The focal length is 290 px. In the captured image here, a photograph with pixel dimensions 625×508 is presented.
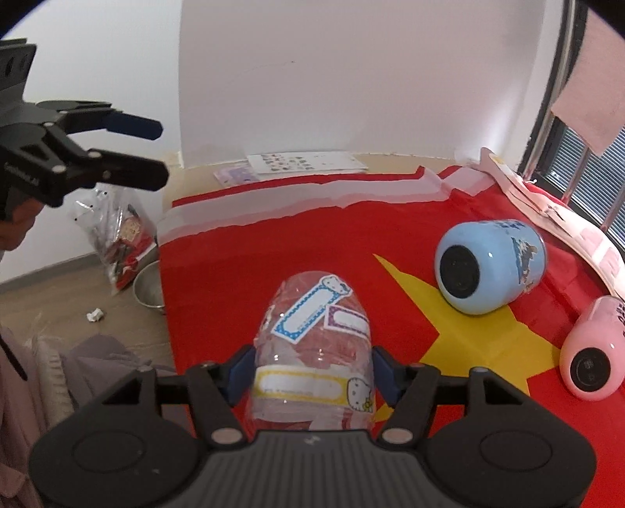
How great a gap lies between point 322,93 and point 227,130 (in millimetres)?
163

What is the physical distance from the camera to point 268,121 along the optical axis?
398 mm

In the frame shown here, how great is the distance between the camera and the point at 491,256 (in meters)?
0.200

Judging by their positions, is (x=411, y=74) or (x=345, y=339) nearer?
(x=345, y=339)

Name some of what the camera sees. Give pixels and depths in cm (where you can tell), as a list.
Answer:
- clear stickered cup [314, 347]
- red cloth [241, 281]: 23.9 cm

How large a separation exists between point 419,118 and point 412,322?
0.483 meters

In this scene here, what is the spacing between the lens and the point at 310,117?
42.2 centimetres

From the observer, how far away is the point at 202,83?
1.011ft

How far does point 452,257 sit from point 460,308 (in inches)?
1.80

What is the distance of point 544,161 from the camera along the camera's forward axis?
556 mm

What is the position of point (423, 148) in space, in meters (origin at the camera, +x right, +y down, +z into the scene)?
(0.243, -0.299, 0.566)

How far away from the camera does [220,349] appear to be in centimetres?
19.1

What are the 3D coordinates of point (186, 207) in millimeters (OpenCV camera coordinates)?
(-147, -87, 306)

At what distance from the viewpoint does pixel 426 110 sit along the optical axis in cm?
49.6

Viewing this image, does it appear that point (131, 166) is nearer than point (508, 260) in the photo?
Yes

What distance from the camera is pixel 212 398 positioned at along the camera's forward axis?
72 millimetres

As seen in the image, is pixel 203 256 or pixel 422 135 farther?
pixel 422 135

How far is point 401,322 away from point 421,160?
0.466m
